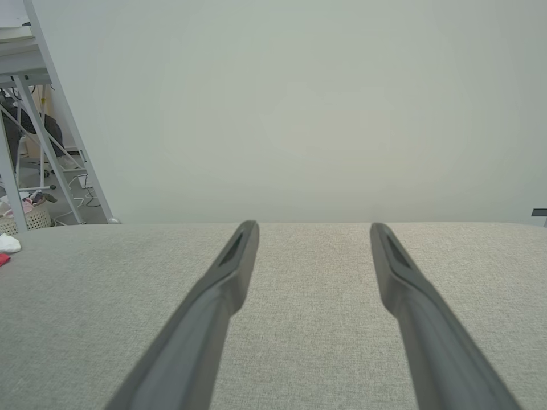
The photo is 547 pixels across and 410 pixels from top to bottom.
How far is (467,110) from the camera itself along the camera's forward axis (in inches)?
20.40

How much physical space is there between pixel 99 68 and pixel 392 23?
66.2 centimetres

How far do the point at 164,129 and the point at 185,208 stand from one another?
0.725 feet

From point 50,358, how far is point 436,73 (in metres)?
0.70

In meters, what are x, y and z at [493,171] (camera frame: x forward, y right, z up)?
(0.554, 0.477, 0.074)

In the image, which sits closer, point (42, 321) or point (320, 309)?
point (320, 309)

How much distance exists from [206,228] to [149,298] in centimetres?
18.3

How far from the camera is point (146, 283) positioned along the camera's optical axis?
377 mm

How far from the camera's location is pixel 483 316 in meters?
0.26

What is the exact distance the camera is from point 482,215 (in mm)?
601

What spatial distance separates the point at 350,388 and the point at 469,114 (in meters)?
0.56

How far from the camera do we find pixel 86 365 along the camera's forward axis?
0.28 metres

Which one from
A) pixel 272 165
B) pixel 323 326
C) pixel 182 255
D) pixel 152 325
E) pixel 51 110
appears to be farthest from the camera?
pixel 51 110

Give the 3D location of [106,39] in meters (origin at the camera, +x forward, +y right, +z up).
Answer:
(0.654, -0.373, 0.373)

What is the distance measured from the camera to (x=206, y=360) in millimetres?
67

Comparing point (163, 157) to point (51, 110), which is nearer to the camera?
point (163, 157)

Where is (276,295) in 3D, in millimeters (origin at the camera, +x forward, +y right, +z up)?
(324, 3, -104)

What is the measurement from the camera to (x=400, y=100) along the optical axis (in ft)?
1.79

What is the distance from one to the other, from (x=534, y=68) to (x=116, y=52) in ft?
2.85

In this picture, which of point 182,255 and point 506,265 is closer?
point 506,265

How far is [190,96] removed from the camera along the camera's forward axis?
663mm

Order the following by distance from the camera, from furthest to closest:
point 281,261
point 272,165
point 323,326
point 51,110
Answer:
1. point 51,110
2. point 272,165
3. point 281,261
4. point 323,326

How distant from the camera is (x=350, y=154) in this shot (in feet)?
2.04
